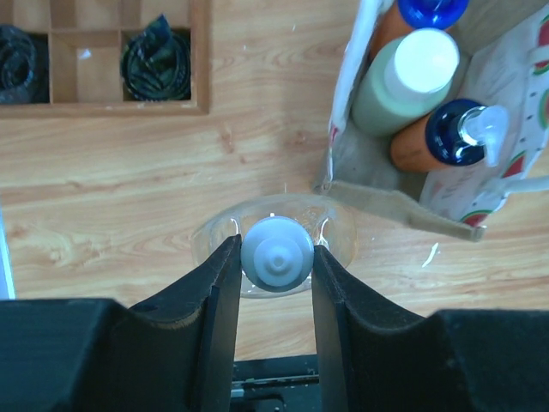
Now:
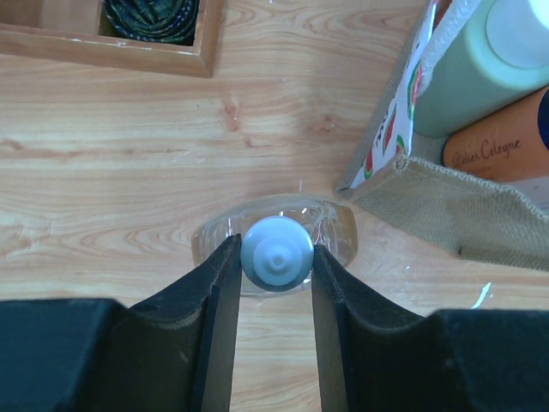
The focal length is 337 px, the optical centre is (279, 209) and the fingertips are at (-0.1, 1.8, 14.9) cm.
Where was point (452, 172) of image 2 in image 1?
[360, 187]
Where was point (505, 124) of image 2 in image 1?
[413, 136]
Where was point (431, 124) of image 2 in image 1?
[374, 131]
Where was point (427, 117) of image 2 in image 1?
[369, 127]
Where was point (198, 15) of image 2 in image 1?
[191, 76]
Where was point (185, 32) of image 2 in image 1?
[184, 89]
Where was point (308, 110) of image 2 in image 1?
[284, 129]
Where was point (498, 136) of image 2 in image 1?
[411, 144]
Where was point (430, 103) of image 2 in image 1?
[367, 120]
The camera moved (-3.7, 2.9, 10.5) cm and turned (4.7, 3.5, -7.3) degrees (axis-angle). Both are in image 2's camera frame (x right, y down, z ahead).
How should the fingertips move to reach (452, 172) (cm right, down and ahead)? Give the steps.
Match in image 1: (360, 187)
Lens distortion: small
With the camera's turn undone = (360, 187) rotated by (-4.7, -3.5, 7.3) degrees = (339, 224)
Parallax in x = 339 - 452 = -113 px
Pixels from centre = 339 - 279 = 60 px
Depth = (focal length × move right - pixels from centre × move ahead) / parallax = (337 × (-3.7) - 60 × 10.5) / (-113) = (-1246.9 - 630) / (-113) = -1876.9 / (-113) = 16.6 cm
Right of the camera = (x - centre x) × depth / focal length = (452 - 279) × 16.6 / 337 = 8.5 cm
Down from the camera = (y - centre y) × depth / focal length = (172 - 209) × 16.6 / 337 = -1.8 cm
From the fingertips = (right, down, depth) - fingertips = (8.5, -1.8, 16.6) - (-0.1, 1.8, 14.9) = (8.6, -3.6, 1.7) cm
Between the fingers? no
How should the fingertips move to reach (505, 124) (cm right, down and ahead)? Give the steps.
Match in image 1: (413, 136)
Lens distortion: small
With the camera's turn undone = (413, 136) rotated by (-4.7, -3.5, 7.3) degrees = (394, 181)
Parallax in x = 394 - 505 = -111 px
Pixels from centre = 394 - 279 = 115 px
Depth = (focal length × move right - pixels from centre × move ahead) / parallax = (337 × (-3.7) - 115 × 10.5) / (-111) = (-1246.9 - 1207.5) / (-111) = -2454.4 / (-111) = 22.1 cm
Right of the camera ≈ 15.0 cm
Down from the camera ≈ -5.7 cm
From the fingertips = (right, down, depth) - fingertips = (15.0, -5.7, 22.1) - (-0.1, 1.8, 14.9) = (15.1, -7.5, 7.2) cm
Between the fingers? no
